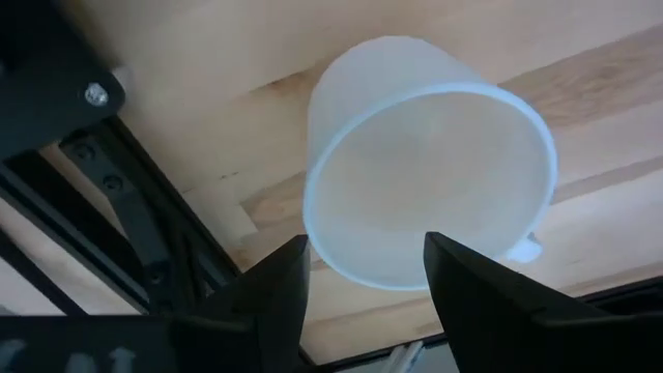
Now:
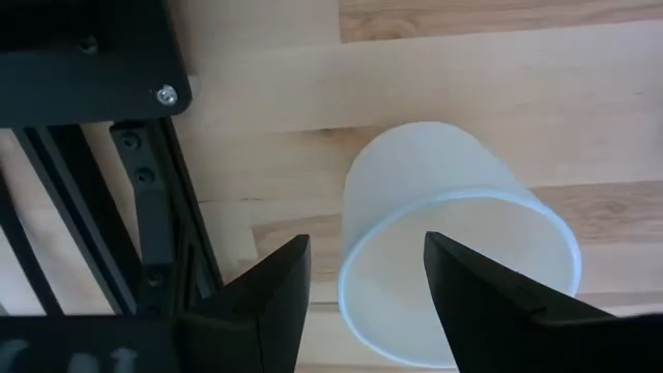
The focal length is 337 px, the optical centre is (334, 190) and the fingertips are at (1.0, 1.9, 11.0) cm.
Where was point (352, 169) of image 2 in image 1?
[309, 110]
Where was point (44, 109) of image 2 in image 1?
out of view
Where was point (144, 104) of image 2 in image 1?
[78, 110]
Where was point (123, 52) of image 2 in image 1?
[32, 62]
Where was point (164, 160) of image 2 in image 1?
[125, 161]
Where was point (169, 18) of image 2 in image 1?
[66, 15]
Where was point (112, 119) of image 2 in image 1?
[59, 137]
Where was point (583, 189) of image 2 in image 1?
[569, 62]
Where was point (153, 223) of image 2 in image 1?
[138, 225]
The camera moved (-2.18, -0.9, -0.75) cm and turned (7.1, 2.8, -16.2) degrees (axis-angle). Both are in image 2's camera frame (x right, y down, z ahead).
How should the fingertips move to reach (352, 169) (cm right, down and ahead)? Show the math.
Match in image 1: (309, 110)
Lens distortion: small
With the camera's turn undone = (309, 110) rotated by (-7.1, -2.8, 16.2) degrees = (310, 146)
Parallax in x = 310 - 352 = -42 px
Pixels from centre = 310 - 334 = -24 px
Depth = (focal length * move right - pixels from centre * move ahead) / parallax = (337 * (-2.18) - (-24) * (-0.75)) / (-42) = (-734.66 - 18) / (-42) = -752.66 / (-42) = 17.9 cm
Right of the camera = (x - centre x) * depth / focal length = (352 - 334) * 17.9 / 337 = 1.0 cm
Down from the camera = (y - centre y) * depth / focal length = (169 - 190) * 17.9 / 337 = -1.1 cm
Offset = (right, down, depth) - fingertips = (1.0, -1.1, 17.9) - (1.0, 1.9, 11.0) = (0.0, -3.0, 6.9) cm
Between the fingers? no
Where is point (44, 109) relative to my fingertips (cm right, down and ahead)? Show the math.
Match in image 1: out of view, so can't triangulate
Depth: about 16.4 cm
Right of the camera: about -14.4 cm
Down from the camera: about -4.0 cm
Offset = (right, down, depth) - fingertips = (-14.4, -4.0, 16.4) - (1.0, 1.9, 11.0) = (-15.4, -5.9, 5.4) cm
Between the fingers? no
